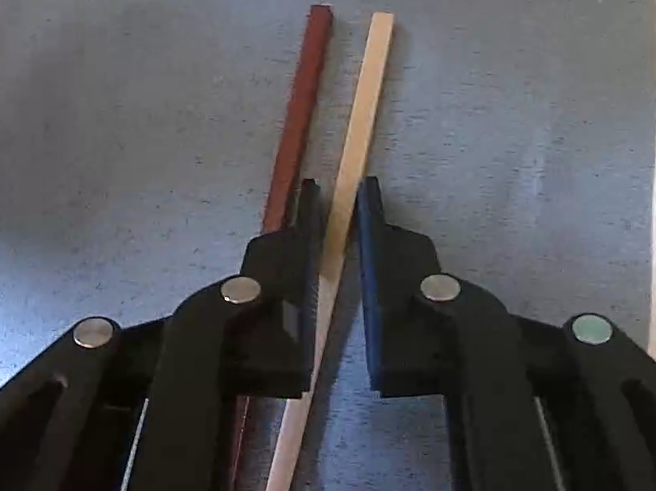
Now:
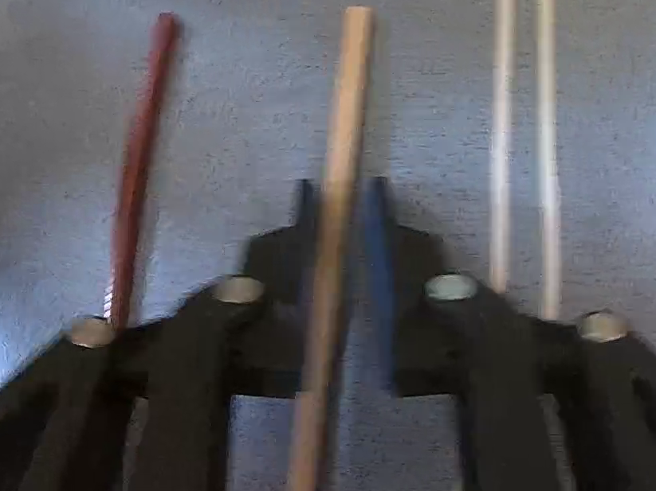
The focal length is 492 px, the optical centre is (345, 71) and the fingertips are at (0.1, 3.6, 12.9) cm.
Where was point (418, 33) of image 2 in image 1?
[584, 61]
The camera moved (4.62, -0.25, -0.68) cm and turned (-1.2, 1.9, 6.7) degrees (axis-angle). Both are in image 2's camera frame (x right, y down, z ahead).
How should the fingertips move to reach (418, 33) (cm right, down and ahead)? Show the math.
In image 1: (584, 61)
Lens distortion: too large to triangulate
Depth by eye ≈ 14.7 cm
Right of the camera = (x - centre x) × depth / focal length = (418 - 345) × 14.7 / 492 = 2.2 cm
Down from the camera = (y - centre y) × depth / focal length = (33 - 71) × 14.7 / 492 = -1.1 cm
From the fingertips = (right, down, depth) - fingertips = (2.2, -1.1, 14.7) - (0.1, 3.6, 12.9) = (2.1, -4.7, 1.8) cm
Is that point where the fingertips would close? no
